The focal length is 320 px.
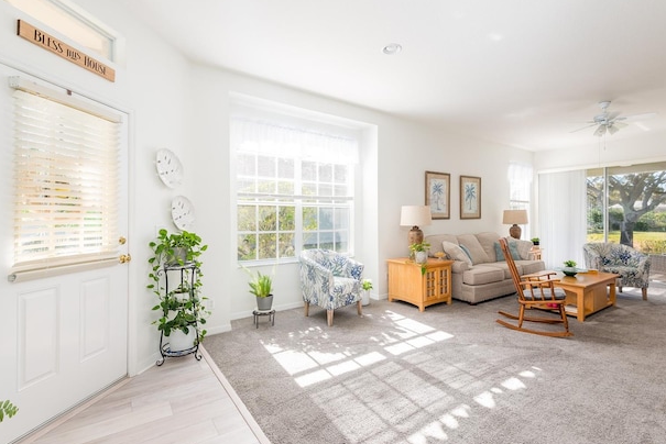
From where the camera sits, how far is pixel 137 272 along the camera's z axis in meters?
2.57

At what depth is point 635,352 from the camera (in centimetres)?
288

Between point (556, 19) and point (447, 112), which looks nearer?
point (556, 19)

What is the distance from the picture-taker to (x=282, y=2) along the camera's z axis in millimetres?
2337

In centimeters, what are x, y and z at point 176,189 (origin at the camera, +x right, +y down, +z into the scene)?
(-148, -31, 302)

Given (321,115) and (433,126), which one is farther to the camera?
(433,126)

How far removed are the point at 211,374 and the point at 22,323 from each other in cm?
126

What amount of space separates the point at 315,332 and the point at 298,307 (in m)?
0.98

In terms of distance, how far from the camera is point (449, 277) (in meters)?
4.63

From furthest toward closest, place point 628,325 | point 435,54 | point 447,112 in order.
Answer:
point 447,112
point 628,325
point 435,54

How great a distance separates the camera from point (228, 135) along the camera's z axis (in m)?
3.51

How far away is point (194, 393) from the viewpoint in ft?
7.48

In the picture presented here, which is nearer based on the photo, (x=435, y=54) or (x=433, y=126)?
(x=435, y=54)

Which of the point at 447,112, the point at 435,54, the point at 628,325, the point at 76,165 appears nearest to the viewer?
the point at 76,165

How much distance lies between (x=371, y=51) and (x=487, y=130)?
3.62m

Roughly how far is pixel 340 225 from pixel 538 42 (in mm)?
3174

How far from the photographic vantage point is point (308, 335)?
336cm

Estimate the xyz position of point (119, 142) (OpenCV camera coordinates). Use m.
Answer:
(-1.62, -0.61, 2.44)

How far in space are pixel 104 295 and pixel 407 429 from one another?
7.38 feet

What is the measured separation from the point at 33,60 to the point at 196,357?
2380mm

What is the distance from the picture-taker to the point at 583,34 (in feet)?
8.68

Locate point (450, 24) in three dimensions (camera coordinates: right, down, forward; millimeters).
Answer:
(956, -1603, 2543)

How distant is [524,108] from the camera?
448 cm
